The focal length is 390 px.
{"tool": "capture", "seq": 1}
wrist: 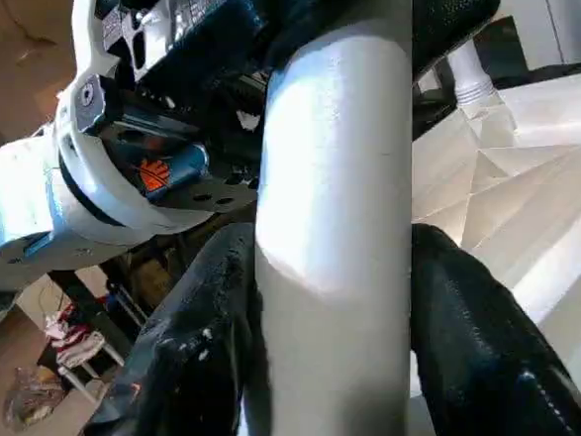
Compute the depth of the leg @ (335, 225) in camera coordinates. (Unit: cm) 8.0cm
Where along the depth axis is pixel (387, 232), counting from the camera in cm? 8.2cm
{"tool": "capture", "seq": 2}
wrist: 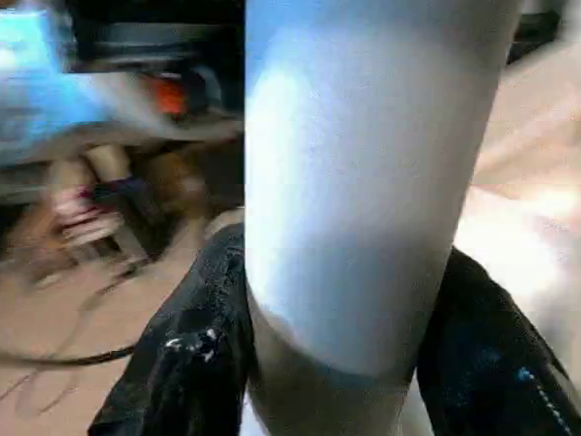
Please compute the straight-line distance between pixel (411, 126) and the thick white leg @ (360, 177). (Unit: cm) 1.0cm
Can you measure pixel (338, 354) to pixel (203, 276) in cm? 3.0cm
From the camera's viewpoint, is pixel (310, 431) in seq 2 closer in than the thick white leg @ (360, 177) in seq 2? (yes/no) No
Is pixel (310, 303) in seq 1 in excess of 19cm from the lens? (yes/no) No
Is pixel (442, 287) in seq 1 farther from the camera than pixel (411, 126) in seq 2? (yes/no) Yes
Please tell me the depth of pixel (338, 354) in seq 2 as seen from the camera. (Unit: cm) 7.2cm
